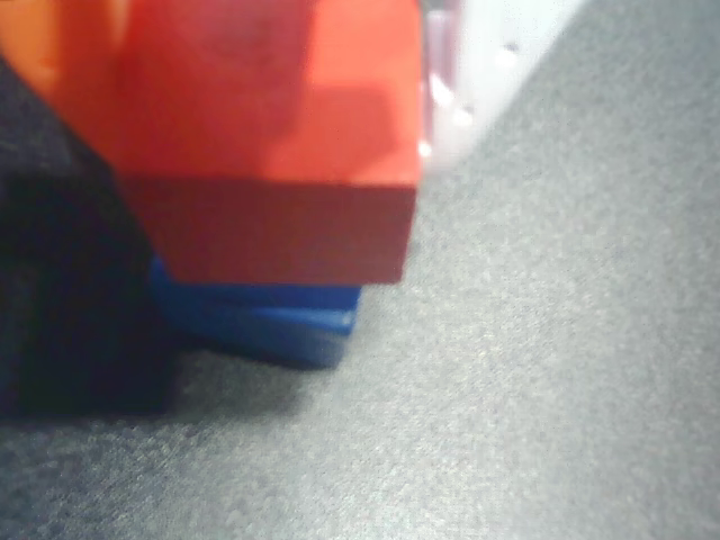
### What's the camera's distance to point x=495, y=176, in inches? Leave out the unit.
4

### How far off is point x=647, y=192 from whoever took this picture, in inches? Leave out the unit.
4

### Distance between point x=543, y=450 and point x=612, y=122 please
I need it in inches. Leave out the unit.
2

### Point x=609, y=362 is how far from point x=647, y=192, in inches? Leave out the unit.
1

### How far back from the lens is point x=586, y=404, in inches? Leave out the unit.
4

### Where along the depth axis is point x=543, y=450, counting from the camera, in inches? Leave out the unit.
4

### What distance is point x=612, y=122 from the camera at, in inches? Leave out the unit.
4

